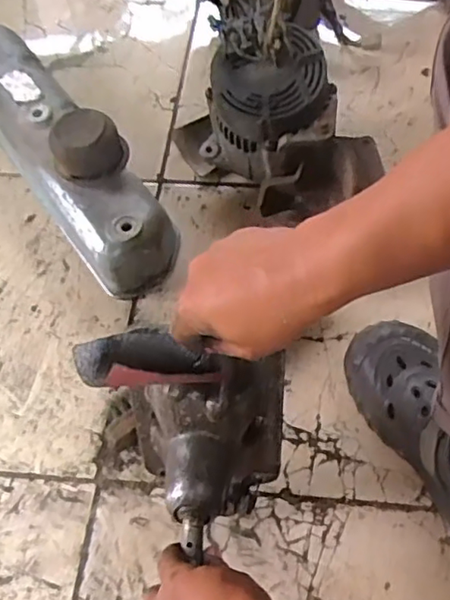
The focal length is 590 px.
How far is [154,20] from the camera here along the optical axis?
3.176ft

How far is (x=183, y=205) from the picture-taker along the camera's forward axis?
2.588 ft

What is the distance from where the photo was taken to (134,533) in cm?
58.5

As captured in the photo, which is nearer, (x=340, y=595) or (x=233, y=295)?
(x=233, y=295)

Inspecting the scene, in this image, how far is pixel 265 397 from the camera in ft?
1.696

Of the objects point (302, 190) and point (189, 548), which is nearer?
point (189, 548)

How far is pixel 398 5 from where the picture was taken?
96.2 cm

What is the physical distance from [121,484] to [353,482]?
240 mm

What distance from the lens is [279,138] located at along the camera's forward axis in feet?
2.135

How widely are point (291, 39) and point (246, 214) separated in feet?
0.657

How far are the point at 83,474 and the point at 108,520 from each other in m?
0.057

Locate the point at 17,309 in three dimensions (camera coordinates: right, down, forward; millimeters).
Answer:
(-245, 13, 726)

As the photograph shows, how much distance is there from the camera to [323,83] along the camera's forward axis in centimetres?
65.0

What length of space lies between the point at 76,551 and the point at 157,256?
0.321 m

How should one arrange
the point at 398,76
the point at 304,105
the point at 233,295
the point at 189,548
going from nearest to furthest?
1. the point at 233,295
2. the point at 189,548
3. the point at 304,105
4. the point at 398,76

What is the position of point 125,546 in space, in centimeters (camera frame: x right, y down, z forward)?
(-10.0, 24.7, 58.0)

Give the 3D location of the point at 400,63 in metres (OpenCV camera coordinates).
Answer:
(0.253, -0.338, 0.863)

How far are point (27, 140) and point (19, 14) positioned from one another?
40.1cm

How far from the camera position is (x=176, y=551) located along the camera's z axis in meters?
0.430

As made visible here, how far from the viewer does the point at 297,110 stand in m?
0.632

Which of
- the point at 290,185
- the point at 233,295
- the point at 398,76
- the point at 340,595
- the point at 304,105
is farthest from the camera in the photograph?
the point at 398,76

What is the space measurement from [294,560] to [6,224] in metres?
0.552

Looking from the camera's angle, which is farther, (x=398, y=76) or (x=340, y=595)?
(x=398, y=76)
